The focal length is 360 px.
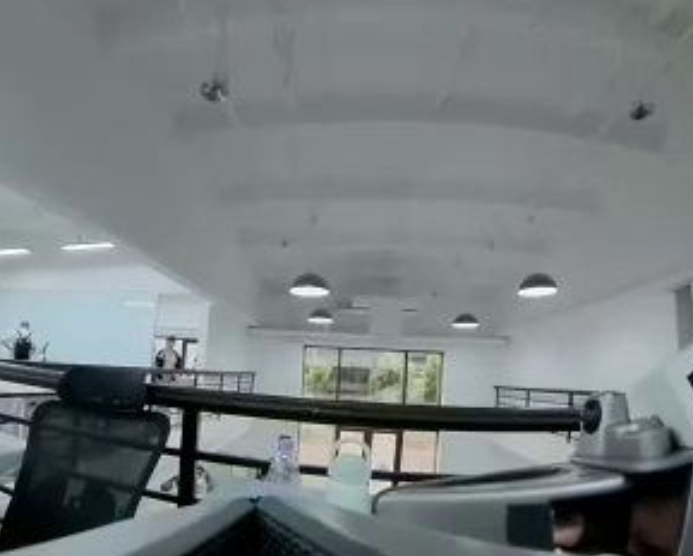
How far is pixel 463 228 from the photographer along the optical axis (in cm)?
562.2

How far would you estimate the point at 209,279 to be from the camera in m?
4.79

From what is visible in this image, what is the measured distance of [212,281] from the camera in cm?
484.4

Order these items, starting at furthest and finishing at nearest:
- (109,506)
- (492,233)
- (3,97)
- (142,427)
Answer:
1. (492,233)
2. (3,97)
3. (142,427)
4. (109,506)

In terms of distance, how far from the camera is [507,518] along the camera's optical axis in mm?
112

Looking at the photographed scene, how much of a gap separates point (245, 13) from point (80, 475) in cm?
308.8

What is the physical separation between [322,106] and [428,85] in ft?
3.41

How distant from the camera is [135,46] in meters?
2.37

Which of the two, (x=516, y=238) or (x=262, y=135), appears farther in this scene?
(x=516, y=238)

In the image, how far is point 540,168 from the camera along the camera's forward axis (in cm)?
443.9

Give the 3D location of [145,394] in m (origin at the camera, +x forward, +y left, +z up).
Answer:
(0.994, 0.639, -0.373)

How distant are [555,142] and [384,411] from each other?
4.17m

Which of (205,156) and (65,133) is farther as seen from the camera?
(205,156)

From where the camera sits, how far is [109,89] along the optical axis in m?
2.38

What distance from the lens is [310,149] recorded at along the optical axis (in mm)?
4143

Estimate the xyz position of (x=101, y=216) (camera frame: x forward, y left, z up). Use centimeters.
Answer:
(250.6, 195.9, 55.8)

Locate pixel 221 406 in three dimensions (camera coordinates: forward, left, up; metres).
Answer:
(1.112, 0.411, -0.435)

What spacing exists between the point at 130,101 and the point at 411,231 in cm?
425.0

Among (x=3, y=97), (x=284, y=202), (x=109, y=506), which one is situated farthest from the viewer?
(x=284, y=202)

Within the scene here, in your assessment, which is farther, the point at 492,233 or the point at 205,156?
the point at 492,233

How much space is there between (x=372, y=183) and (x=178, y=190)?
96.56 inches

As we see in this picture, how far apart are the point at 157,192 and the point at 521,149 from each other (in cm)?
408.6

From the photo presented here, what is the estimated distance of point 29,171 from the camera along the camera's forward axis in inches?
67.59
